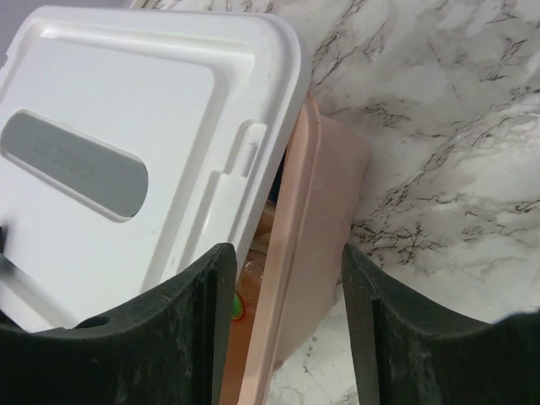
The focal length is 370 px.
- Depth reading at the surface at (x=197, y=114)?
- 16.7 centimeters.
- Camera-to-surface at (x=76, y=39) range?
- Its depth is about 25.6 centimeters.
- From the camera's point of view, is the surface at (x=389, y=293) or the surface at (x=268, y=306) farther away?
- The surface at (x=268, y=306) is the farther one.
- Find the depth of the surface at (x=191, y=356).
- Around 9.2 centimeters.
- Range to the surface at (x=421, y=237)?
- The depth is 28.4 centimeters.
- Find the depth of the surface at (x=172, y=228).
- Looks like 17.1 centimeters.
